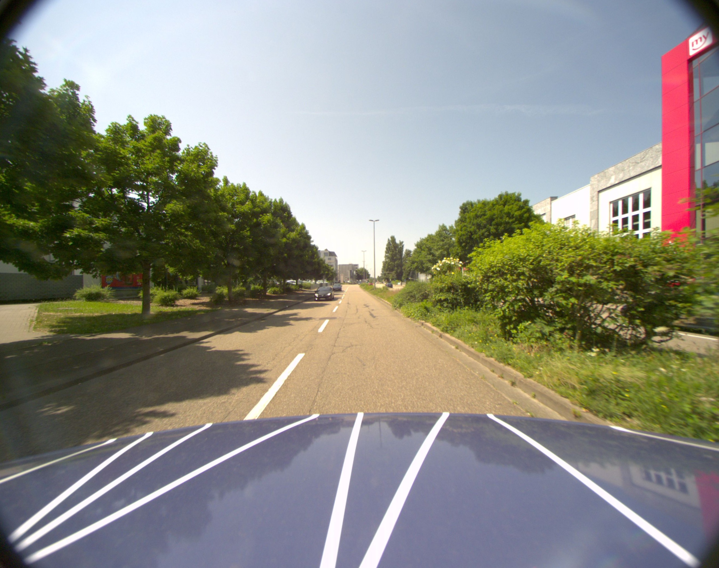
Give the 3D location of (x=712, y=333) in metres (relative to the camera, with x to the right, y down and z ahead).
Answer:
(2.54, 0.33, 1.82)

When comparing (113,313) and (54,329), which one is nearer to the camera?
(54,329)

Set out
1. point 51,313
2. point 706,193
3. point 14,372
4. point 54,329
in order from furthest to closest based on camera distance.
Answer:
point 706,193 > point 51,313 > point 54,329 > point 14,372

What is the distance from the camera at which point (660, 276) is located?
3944 millimetres

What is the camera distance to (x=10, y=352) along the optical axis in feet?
20.0

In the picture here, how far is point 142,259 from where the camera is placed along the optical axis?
8.34 m

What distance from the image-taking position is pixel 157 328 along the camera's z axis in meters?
9.42

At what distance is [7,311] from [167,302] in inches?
224

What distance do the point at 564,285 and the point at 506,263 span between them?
1188mm

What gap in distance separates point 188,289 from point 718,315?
2757 cm

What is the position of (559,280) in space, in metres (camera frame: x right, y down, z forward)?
(3.31, -0.10, 4.21)

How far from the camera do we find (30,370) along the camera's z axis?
4.95m

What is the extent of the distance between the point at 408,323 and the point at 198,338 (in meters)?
7.55

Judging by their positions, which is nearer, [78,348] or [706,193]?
[78,348]

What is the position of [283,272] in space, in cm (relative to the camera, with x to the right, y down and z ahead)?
(-747, -142, 2434)

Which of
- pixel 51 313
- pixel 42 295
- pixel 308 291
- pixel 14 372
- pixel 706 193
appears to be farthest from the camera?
pixel 308 291

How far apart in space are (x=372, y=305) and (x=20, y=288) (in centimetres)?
1992

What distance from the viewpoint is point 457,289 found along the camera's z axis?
918 cm

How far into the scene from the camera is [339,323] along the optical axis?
36.0ft

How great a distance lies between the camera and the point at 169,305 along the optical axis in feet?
50.1

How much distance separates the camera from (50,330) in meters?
8.56

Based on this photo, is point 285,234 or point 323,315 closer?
point 323,315

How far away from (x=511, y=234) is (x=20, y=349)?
32716 millimetres
